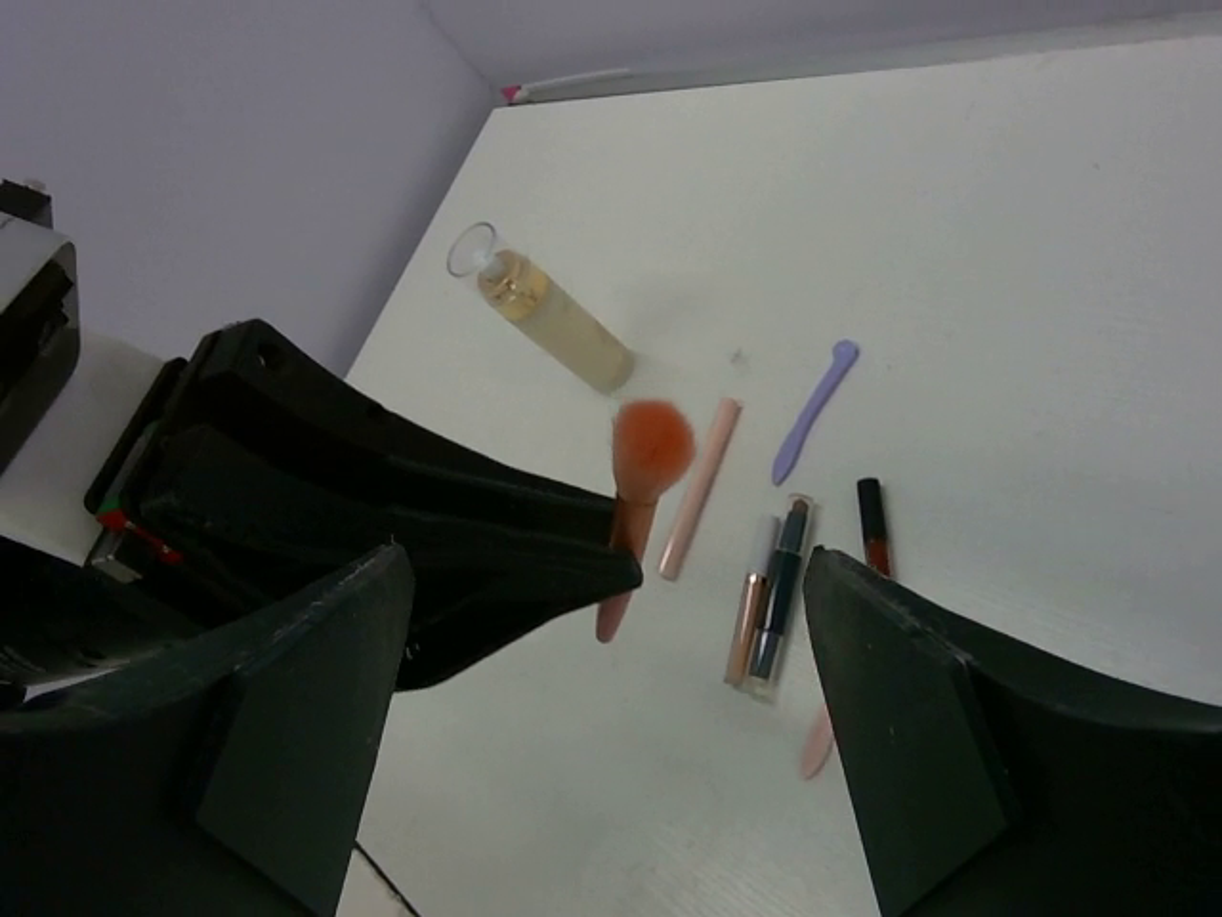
<question>If every pixel's x is replaced by the image width minus x, which side of the orange-tipped brush seen at column 652, row 444 does the black cap seen at column 867, row 488 land on, right or left?</question>
<answer>left</answer>
<question>If the camera turned away from the black cap seen at column 867, row 488 by mistake, from which edge of the view would the black cap seen at column 867, row 488 leave, left or right?</question>
<answer>right</answer>
<question>Taking horizontal pixel position as a number rising toward the right, does the thin pink stick seen at column 694, row 501 score higher than the bottle seen at column 506, row 277?</question>
<answer>yes</answer>
<question>Which of the orange-tipped brush seen at column 652, row 444 or the thin pink stick seen at column 694, row 501 could the wrist camera touch with a longer straight move?</question>
<answer>the thin pink stick</answer>
<question>Flicking between left and right images of a stereo camera here, which would appear to jump less: the bottle seen at column 506, row 277 or the orange-tipped brush seen at column 652, row 444?</question>
<answer>the bottle</answer>
<question>If the arm must approach the bottle seen at column 506, row 277 from the side without crossing over the thin pink stick seen at column 694, row 501 in the image, should it come from the right or left?</question>
<answer>left</answer>
